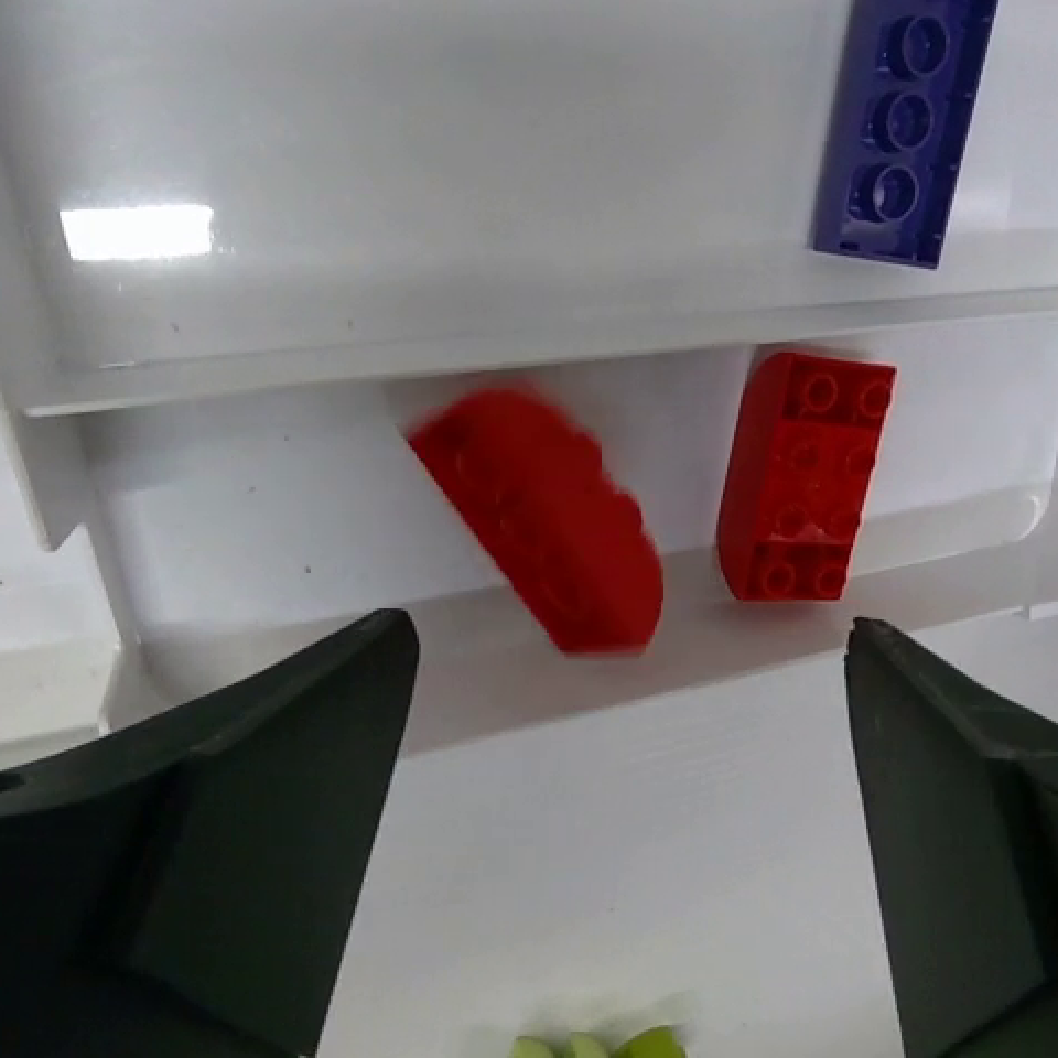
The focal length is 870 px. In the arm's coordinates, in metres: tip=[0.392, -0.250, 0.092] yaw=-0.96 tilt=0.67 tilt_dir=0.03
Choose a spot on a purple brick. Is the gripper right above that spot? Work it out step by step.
Purple brick: at (911, 60)
Where the gripper would land: (557, 564)
Gap right in the picture ≈ 0.093 m
Gap up in the picture ≈ 0.103 m
Picture right, in the arm's axes = (cos(yaw), sin(yaw)) = (cos(-0.96), sin(-0.96)) = (0.574, -0.819)
Picture up, in the arm's axes = (-sin(yaw), cos(yaw)) = (0.819, 0.574)
Move = gap right × picture right + gap up × picture up = 0.093 × (0.574, -0.819) + 0.103 × (0.819, 0.574) = (0.138, -0.017) m
Goal = tip + move = (0.392, -0.250) + (0.138, -0.017) = (0.530, -0.267) m
Length of the move = √(0.138² + (-0.017)²) = 0.139 m
Lined up (within 0.02 m)? 0.139 ≥ 0.02, so no
